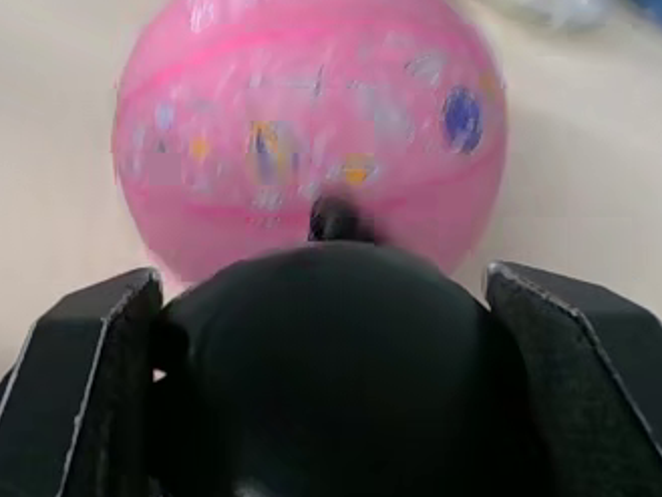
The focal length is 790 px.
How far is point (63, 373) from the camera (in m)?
0.07
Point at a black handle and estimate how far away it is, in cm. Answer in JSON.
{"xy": [335, 429], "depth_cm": 7.6}
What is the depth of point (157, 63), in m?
0.33
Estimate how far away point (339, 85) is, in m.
0.30
